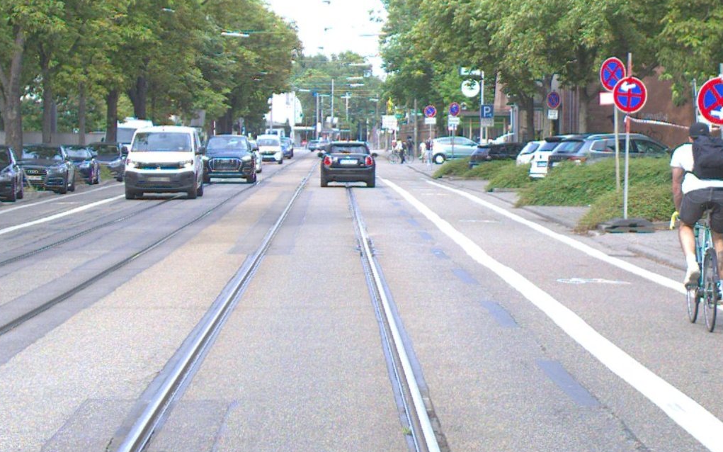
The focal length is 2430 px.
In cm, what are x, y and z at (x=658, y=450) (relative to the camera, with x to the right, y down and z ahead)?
(146, 110, 1201)

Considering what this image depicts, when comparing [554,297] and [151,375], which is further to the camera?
[554,297]

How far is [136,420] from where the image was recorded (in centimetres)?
1302

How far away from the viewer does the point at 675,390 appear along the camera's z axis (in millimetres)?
15053

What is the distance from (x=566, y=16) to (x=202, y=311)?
163 feet

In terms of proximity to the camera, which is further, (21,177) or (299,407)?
(21,177)

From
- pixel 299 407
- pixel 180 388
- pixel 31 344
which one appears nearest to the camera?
pixel 299 407

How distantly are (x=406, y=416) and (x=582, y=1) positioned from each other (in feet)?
189

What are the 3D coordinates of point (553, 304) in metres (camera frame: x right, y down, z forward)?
(1.78, 0.72, 22.48)

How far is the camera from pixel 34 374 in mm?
15374

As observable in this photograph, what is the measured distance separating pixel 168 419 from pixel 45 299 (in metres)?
9.68

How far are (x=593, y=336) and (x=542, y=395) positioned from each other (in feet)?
15.8

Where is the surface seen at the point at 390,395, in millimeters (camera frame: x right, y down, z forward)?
(171, 990, 14316)

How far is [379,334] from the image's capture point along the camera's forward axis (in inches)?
736

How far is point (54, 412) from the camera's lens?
1323 centimetres

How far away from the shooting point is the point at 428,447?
11.9 m

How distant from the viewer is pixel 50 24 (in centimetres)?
6430

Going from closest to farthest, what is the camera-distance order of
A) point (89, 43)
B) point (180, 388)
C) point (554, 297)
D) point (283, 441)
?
point (283, 441) < point (180, 388) < point (554, 297) < point (89, 43)

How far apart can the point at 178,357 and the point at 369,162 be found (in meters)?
58.1

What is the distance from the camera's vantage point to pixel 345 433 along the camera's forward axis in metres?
12.5

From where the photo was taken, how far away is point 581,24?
69.5 metres

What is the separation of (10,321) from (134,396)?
19.6 ft

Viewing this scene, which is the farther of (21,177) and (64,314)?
(21,177)
